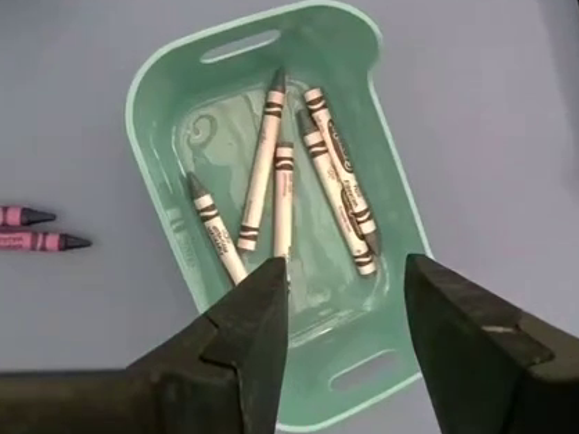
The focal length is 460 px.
Sideways and up-down adjustment to point the claw at the green tray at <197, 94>? -> 6.0 centimeters left / 3.0 centimeters up.
To point the jaws dead-on at the grey-tipped white crayon at <317, 147>, how much should they move horizontally and vertically in the end effector's frame? -> 0.3 centimeters left / 0.3 centimeters up.
What's the along-axis gap between the gripper tips and the green tray? -> 12.3 centimeters.
Estimate how far from the lens the grey-tipped white crayon at <317, 147> is. -> 22.9 centimeters.
